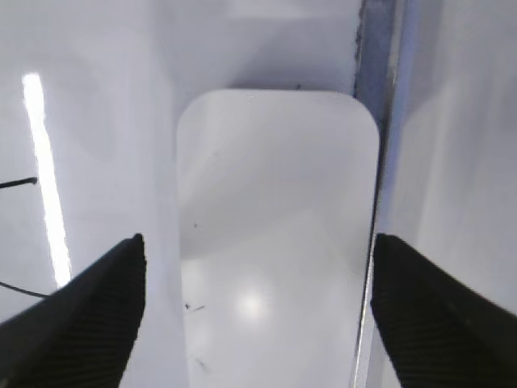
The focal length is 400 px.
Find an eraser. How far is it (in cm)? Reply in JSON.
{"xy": [275, 177], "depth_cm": 11.8}
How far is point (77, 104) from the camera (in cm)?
14.6
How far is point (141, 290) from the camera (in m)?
0.115
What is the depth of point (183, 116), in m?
0.118
